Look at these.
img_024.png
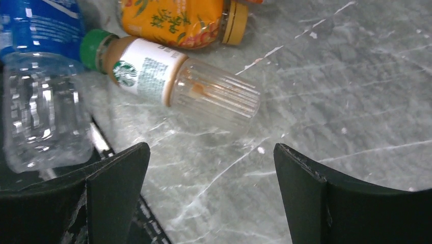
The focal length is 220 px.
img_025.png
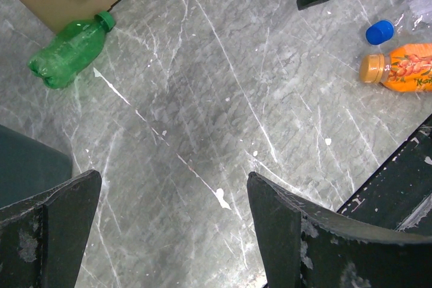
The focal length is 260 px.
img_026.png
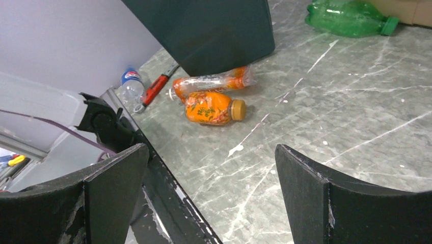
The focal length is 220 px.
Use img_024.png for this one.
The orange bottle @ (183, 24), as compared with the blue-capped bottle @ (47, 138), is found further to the right in the image.
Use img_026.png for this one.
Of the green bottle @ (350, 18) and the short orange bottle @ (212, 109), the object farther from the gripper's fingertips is the green bottle.
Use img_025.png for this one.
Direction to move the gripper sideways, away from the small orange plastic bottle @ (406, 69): left.
